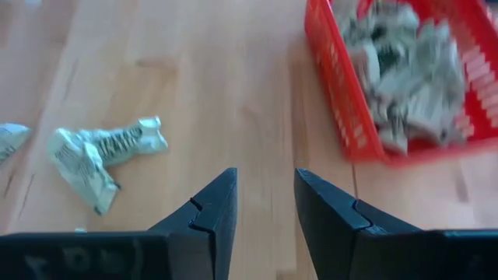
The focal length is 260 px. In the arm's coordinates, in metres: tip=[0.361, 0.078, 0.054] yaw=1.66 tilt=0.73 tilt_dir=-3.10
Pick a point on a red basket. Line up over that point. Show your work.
Red basket: pixel (465, 12)
Where the gripper would land: (259, 201)
Gap right in the picture ~ 0.142 m
Gap up in the picture ~ 0.123 m
Picture right, in the arm's axes = (cos(yaw), sin(yaw)) = (cos(1.66), sin(1.66)) = (-0.089, 0.996)
Picture up, in the arm's axes = (-sin(yaw), cos(yaw)) = (-0.996, -0.089)
Move = gap right * picture right + gap up * picture up = 0.142 * (-0.089, 0.996) + 0.123 * (-0.996, -0.089) = (-0.135, 0.130) m
New position = tip + move = (0.361, 0.078) + (-0.135, 0.130) = (0.226, 0.208) m
Distance to move = sqrt((-0.135)**2 + 0.130**2) = 0.187 m
Lined up before moving (within 0.02 m)? 0.187 >= 0.02, so no
